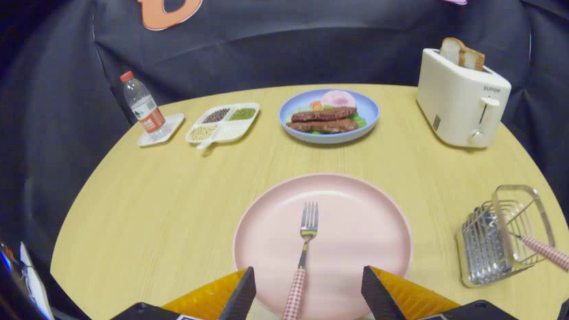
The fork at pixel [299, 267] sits 7.9in from the camera.
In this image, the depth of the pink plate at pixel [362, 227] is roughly 9.4in.
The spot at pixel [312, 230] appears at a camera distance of 9.8in.
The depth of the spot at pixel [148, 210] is 12.9in.
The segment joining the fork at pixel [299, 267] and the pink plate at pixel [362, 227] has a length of 3.7in.
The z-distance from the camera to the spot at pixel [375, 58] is 23.4in.
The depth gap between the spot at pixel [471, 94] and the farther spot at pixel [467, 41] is 8.2in.
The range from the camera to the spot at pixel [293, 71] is 26.7in.
